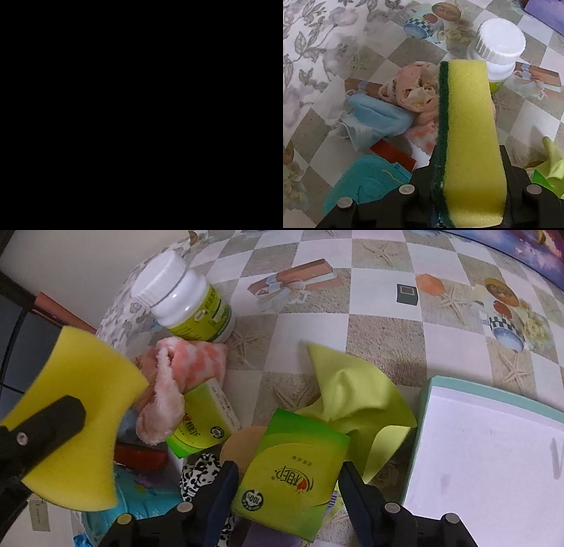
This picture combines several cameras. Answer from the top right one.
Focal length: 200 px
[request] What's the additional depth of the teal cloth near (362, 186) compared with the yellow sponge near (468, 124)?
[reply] roughly 5.5 cm
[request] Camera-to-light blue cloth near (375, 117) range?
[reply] roughly 20.6 cm
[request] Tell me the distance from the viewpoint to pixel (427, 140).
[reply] roughly 19.8 cm
